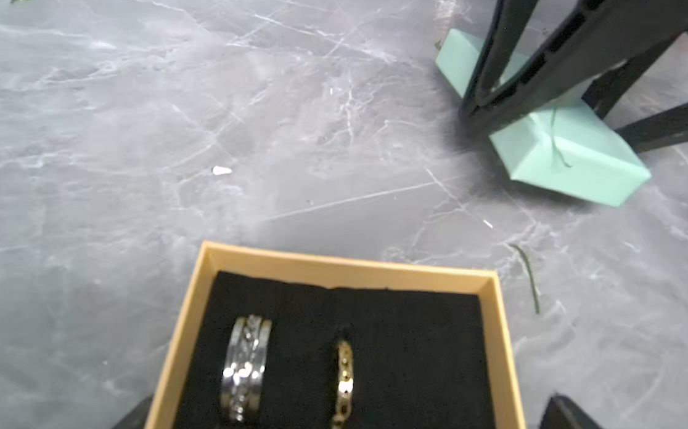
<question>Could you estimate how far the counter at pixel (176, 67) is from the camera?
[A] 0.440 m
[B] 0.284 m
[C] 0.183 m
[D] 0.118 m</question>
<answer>[C] 0.183 m</answer>
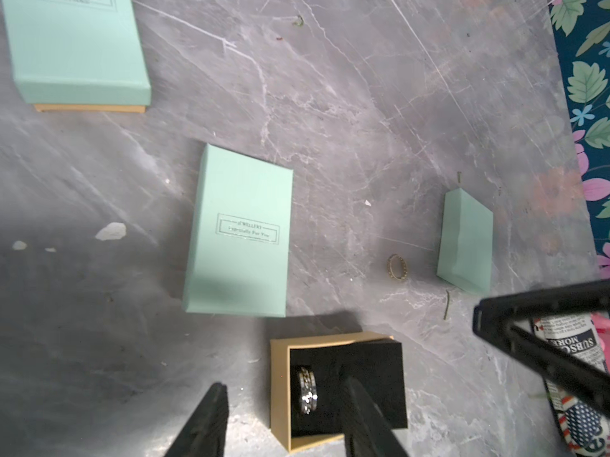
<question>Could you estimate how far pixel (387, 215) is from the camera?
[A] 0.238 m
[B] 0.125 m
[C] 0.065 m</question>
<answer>[A] 0.238 m</answer>
